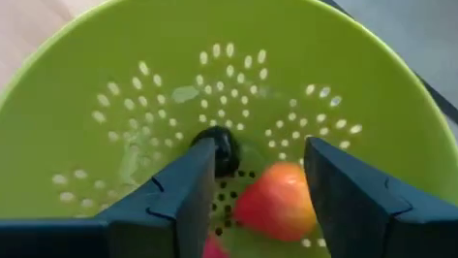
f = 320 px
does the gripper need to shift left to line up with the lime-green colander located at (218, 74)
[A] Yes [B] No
A

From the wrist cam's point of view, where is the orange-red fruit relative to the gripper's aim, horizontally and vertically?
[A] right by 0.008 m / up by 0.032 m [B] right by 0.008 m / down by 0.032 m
B

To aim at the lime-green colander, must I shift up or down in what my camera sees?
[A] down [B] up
B

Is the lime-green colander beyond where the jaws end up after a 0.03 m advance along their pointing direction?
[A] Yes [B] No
A

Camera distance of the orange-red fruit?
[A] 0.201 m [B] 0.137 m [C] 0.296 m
B

